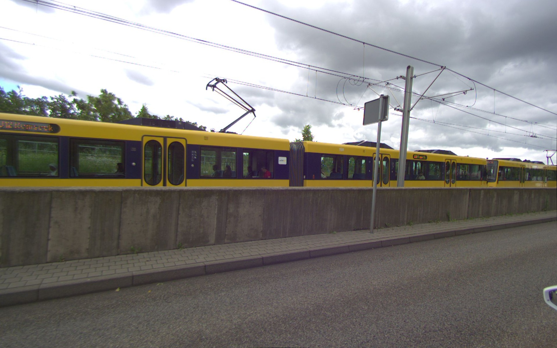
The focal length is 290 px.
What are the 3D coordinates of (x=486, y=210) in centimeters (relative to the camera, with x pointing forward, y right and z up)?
(1071, 771, -126)

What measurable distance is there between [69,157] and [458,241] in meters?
10.9

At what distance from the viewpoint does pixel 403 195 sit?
27.0ft

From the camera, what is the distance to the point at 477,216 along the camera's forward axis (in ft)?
32.8

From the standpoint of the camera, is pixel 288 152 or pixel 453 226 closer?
pixel 453 226

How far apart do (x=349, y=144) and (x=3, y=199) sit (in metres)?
12.9

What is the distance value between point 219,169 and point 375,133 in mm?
6059

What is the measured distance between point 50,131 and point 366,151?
13125 millimetres

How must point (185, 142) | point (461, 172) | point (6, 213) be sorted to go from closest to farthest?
point (6, 213) → point (185, 142) → point (461, 172)

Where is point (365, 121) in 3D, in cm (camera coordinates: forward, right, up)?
(755, 226, 138)

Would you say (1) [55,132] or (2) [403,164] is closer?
(1) [55,132]

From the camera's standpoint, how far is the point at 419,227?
7759mm

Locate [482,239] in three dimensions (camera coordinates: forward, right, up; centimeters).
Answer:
(724, 511, -154)

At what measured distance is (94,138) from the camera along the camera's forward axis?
344 inches

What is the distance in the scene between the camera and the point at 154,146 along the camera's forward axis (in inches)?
379

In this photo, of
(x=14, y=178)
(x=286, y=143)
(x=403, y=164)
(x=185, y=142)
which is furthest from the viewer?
(x=403, y=164)

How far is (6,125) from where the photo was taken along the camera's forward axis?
7.71 m

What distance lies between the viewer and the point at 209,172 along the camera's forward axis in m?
10.6

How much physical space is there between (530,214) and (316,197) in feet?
32.9

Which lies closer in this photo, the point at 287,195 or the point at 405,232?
the point at 287,195

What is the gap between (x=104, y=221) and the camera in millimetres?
4513

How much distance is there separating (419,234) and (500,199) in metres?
6.70

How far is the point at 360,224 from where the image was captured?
24.3ft
